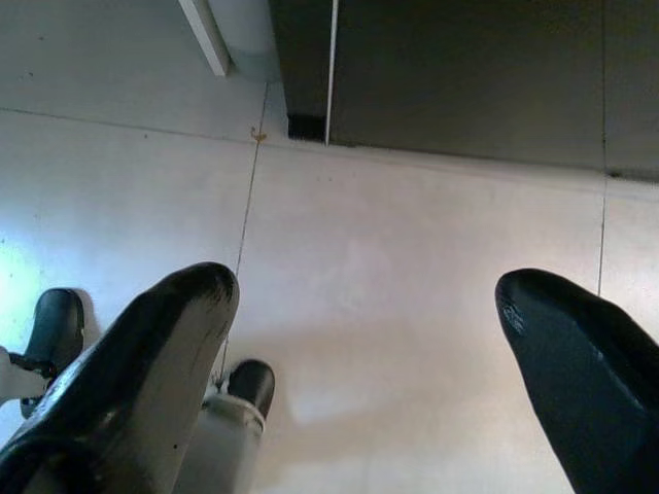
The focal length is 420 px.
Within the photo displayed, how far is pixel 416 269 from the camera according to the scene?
0.675m

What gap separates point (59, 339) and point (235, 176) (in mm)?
358

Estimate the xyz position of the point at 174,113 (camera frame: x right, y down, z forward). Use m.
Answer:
(-0.258, -0.216, 0.681)

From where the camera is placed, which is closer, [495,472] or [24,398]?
[24,398]

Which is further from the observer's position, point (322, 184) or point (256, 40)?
point (322, 184)

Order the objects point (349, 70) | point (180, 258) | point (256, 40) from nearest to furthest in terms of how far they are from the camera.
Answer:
point (349, 70), point (256, 40), point (180, 258)

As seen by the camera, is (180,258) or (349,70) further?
(180,258)

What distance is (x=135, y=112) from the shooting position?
0.679 meters

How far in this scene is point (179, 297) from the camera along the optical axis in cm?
7.6

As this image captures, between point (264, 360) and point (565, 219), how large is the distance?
1.831ft

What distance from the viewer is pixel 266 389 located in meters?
0.615

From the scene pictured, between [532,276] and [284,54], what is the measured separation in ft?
1.466

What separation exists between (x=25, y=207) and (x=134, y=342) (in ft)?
2.475

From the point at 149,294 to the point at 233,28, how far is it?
58.3 centimetres

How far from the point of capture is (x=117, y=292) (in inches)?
25.56

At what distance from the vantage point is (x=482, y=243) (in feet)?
2.249

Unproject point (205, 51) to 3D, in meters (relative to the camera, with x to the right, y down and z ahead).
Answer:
(-0.190, -0.292, 0.625)

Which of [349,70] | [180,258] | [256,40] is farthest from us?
[180,258]

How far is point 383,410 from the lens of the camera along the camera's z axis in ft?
2.123

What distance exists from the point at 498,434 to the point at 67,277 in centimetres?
73.7

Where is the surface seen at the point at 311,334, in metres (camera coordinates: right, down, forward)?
(-0.029, 0.145, 0.655)

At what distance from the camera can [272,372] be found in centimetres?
64.4

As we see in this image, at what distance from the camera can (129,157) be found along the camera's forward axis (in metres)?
0.670
